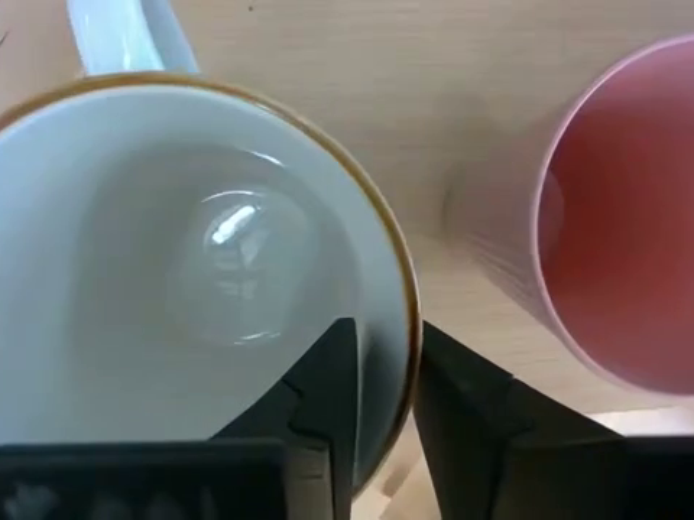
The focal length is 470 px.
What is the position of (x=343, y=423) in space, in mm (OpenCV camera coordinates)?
(-1, 24, 68)

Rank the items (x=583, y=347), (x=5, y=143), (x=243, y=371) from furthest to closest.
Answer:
(x=243, y=371) > (x=583, y=347) > (x=5, y=143)

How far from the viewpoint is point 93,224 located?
0.125 meters

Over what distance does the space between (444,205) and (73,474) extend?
19.1 cm

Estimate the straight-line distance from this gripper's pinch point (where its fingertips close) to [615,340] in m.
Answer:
0.070

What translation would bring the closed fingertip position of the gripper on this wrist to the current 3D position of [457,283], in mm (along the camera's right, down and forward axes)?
(40, -7, 106)

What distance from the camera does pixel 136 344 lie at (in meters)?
0.139

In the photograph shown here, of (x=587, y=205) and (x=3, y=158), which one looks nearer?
(x=3, y=158)

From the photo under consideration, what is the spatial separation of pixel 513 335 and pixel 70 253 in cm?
18.4

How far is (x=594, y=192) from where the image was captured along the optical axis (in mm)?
192

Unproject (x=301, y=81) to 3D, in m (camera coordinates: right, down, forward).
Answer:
(-0.019, -0.076, 0.199)

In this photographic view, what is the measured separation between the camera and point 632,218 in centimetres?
17.3

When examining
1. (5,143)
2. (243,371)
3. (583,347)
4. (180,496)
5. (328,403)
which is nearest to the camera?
(180,496)

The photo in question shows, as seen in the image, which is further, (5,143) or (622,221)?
(622,221)

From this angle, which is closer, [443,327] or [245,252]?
[245,252]

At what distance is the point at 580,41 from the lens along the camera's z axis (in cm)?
20.7

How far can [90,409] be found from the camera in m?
0.121

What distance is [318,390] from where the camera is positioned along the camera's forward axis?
70 mm

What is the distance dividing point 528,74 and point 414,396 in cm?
16.9

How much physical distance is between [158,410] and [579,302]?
143mm

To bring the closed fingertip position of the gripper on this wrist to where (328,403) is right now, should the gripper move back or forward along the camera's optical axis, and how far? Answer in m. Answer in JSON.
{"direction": "back", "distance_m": 0.043}

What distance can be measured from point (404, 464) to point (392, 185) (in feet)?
0.533

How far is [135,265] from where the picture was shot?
5.53 inches

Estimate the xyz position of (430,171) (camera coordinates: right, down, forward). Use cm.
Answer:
(3.7, -3.9, 20.8)

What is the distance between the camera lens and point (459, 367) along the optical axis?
81 millimetres

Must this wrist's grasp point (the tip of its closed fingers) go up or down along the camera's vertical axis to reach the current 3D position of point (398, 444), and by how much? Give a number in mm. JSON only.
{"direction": "down", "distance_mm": 86}

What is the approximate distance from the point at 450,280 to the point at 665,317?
0.089 metres
